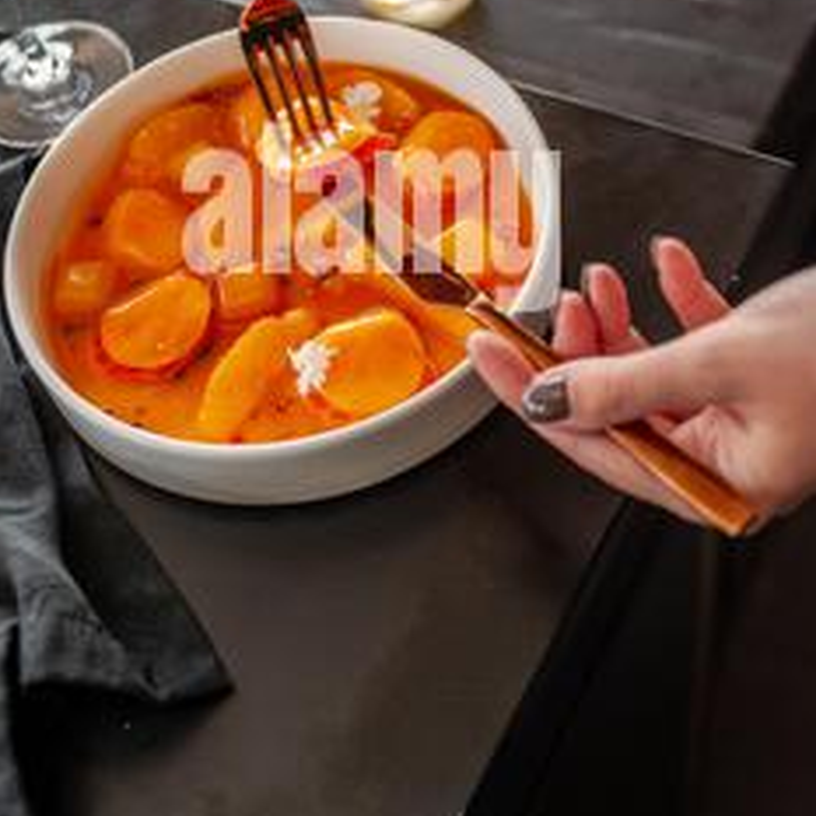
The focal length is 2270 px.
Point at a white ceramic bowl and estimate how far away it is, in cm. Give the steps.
Location: (309, 453)
Edges: (57, 404), (534, 124)
Size in the image = sqrt((534 - 57)^2 + (404 - 124)^2) = 553 px
Real size: about 17.5 cm
Distance = focal length * real size / size in the image = 2270 * 17.5 / 553 = 71.8 cm
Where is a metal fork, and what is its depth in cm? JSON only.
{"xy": [271, 8], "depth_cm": 78.8}
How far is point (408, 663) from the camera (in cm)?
69.0
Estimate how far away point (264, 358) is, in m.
0.731
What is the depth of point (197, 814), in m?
0.666
